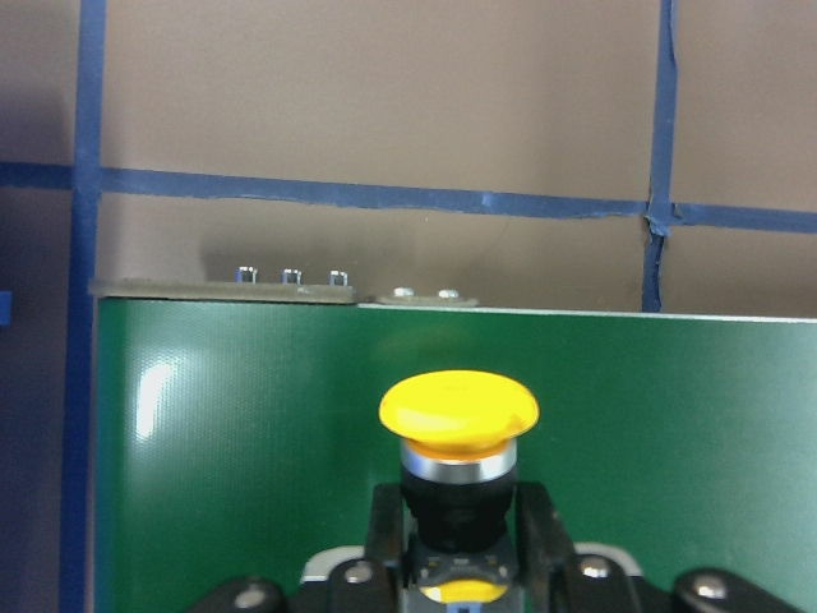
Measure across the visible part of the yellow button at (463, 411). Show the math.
True size ≈ 4.0 cm
Endpoints: (379, 411), (538, 411)
Size in pixels = 538 - 379 = 159 px
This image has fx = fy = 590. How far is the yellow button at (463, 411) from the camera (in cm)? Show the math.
Distance = focal length * true size / size in pixels = 590 * 4.0 / 159 = 14.8 cm
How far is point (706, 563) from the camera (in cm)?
19.9
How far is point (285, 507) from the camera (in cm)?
18.0
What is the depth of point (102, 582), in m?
0.18
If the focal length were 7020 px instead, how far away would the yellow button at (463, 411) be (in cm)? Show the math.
Distance = focal length * true size / size in pixels = 7020 * 4.0 / 159 = 176.6 cm
